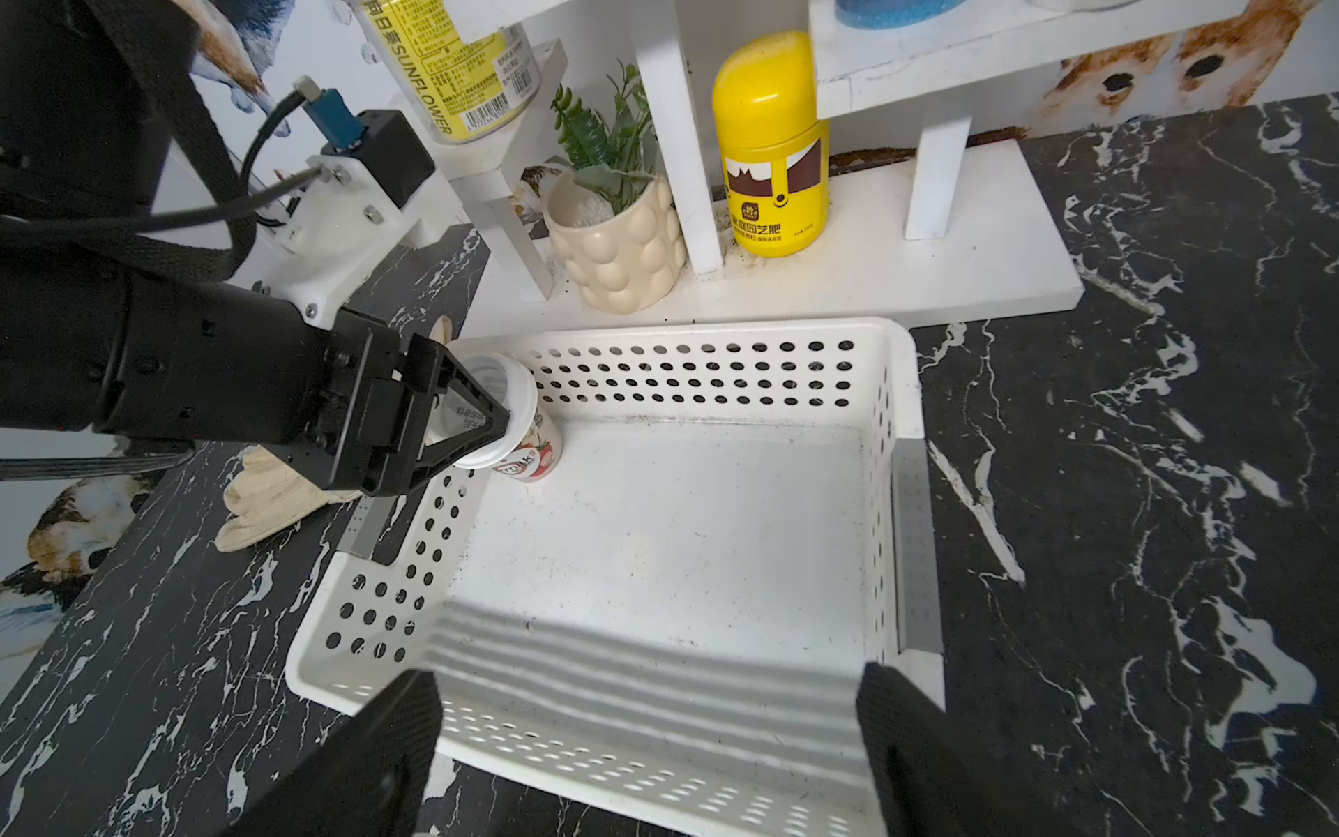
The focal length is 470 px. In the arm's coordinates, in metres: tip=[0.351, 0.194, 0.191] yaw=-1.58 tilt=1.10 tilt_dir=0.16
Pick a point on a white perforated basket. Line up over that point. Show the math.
White perforated basket: pixel (709, 364)
Spot straight below the gripper: (756, 741)
Gap right in the image ≈ -0.002 m
Gap up in the image ≈ 0.182 m
Image right, in the arm's axes = (cos(yaw), sin(yaw)) = (cos(-1.58), sin(-1.58)) = (-0.009, -1.000)
Image up, in the arm's axes = (-sin(yaw), cos(yaw)) = (1.000, -0.009)
Move = gap right * image right + gap up * image up = -0.002 * (-0.009, -1.000) + 0.182 * (1.000, -0.009) = (0.182, 0.000) m
New position = tip + move = (0.351, 0.194) + (0.182, 0.000) = (0.533, 0.194) m
Distance to move = sqrt(0.182^2 + 0.000^2) = 0.182 m
Lined up before the move (within 0.02 m)? 0.182 >= 0.02, so no
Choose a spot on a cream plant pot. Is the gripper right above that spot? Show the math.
Cream plant pot: pixel (615, 252)
Spot straight below the gripper: (756, 741)
Gap right in the image ≈ -0.059 m
Gap up in the image ≈ 0.273 m
Image right, in the arm's axes = (cos(yaw), sin(yaw)) = (cos(-1.58), sin(-1.58)) = (-0.009, -1.000)
Image up, in the arm's axes = (-sin(yaw), cos(yaw)) = (1.000, -0.009)
Move = gap right * image right + gap up * image up = -0.059 * (-0.009, -1.000) + 0.273 * (1.000, -0.009) = (0.274, 0.057) m
New position = tip + move = (0.351, 0.194) + (0.274, 0.057) = (0.625, 0.251) m
Distance to move = sqrt(0.274^2 + 0.057^2) = 0.280 m
Lined up (within 0.02 m)? 0.280 >= 0.02, so no
